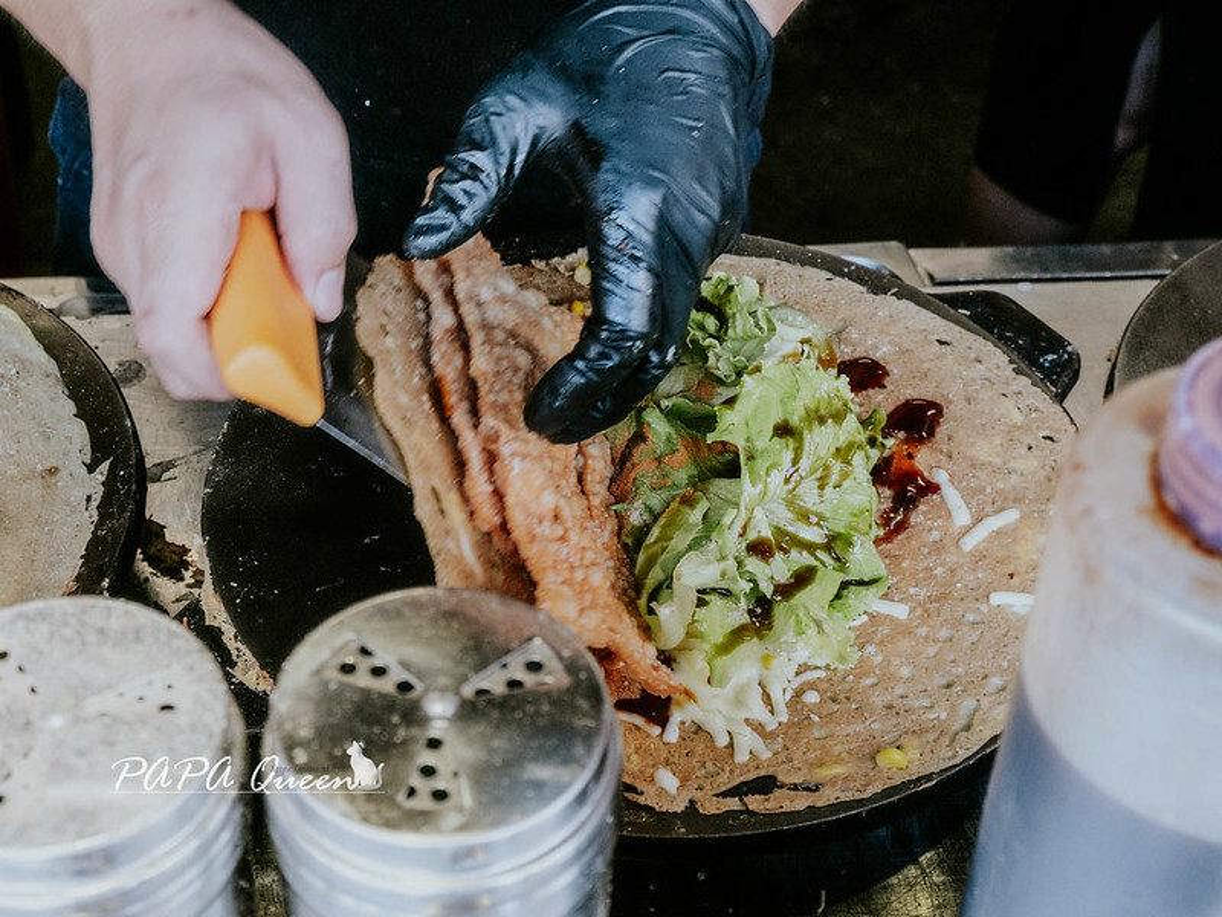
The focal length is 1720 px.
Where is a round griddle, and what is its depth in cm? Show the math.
Position in the image: (375, 543)
Edge pixels: (210, 543), (1059, 396)
Apparent size = sqrt((1059 - 210)^2 + (543 - 396)^2) = 862 px
Actual size: about 34.6 cm
Distance from the camera = focal length * actual size / apparent size = 1720 * 34.6 / 862 = 69.0 cm
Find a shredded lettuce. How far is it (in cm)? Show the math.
Position in the image: (750, 508)
Edge pixels: (750, 278), (750, 751)
Apparent size = 751 - 278 = 473 px
Actual size: about 19.5 cm
Distance from the camera = focal length * actual size / apparent size = 1720 * 19.5 / 473 = 70.9 cm
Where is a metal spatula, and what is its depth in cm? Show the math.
Position in the image: (297, 349)
Edge pixels: (232, 257), (400, 480)
Apparent size = sqrt((400 - 232)^2 + (480 - 257)^2) = 279 px
Actual size: about 9.4 cm
Distance from the camera = focal length * actual size / apparent size = 1720 * 9.4 / 279 = 57.9 cm
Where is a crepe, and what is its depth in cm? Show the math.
Position in the image: (926, 567)
Edge pixels: (370, 286), (1018, 653)
Apparent size = sqrt((1018 - 370)^2 + (653 - 286)^2) = 745 px
Actual size: about 29.8 cm
Distance from the camera = focal length * actual size / apparent size = 1720 * 29.8 / 745 = 68.8 cm
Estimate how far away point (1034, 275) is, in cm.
92.5
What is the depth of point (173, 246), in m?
0.58
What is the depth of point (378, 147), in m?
0.86
